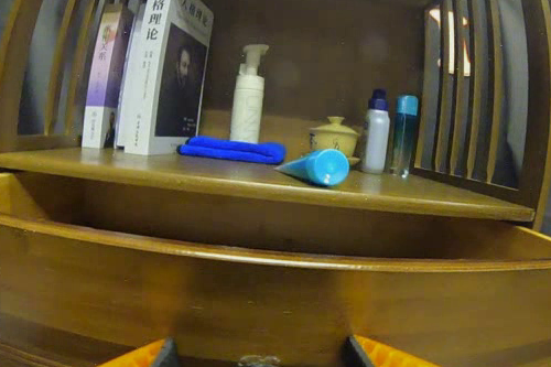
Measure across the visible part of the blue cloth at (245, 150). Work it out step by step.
True size ≈ 13.9 cm
Edges: (185, 144), (284, 155)
Size in the image = sqrt((284 - 185)^2 + (155 - 144)^2) = 100 px
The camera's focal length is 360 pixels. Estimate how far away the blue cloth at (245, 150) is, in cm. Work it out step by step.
Distance = focal length * true size / size in the image = 360 * 13.9 / 100 = 50.0 cm
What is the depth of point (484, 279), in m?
0.137
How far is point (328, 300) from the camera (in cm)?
13.8
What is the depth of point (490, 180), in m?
0.384
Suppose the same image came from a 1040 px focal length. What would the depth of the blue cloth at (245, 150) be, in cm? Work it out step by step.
Distance = focal length * true size / size in the image = 1040 * 13.9 / 100 = 144.6 cm
